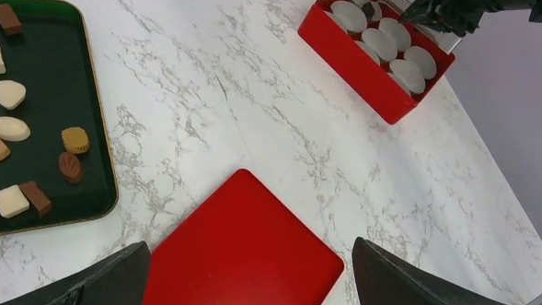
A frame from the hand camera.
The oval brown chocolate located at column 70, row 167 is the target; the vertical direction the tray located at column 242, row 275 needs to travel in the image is up.
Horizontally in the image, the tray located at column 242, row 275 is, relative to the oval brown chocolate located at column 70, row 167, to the right.
